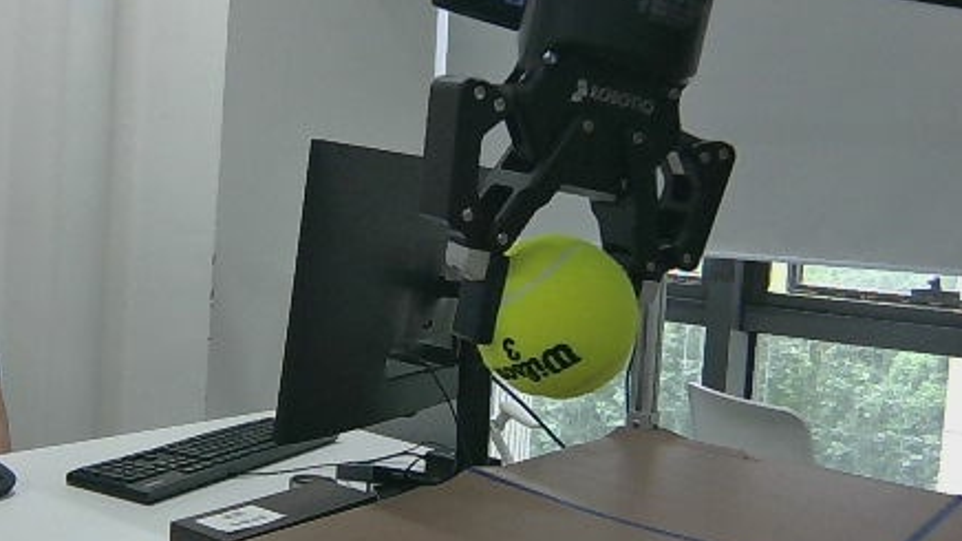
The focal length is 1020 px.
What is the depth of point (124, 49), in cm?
261.6
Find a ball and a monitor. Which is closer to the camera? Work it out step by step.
Ball: pixel (568, 319), depth ≈ 39.9 cm
Monitor: pixel (371, 356), depth ≈ 118.3 cm
Compare the depths: 39.9 < 118.3
Answer: ball
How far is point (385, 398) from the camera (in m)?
1.226
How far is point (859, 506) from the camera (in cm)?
107.6
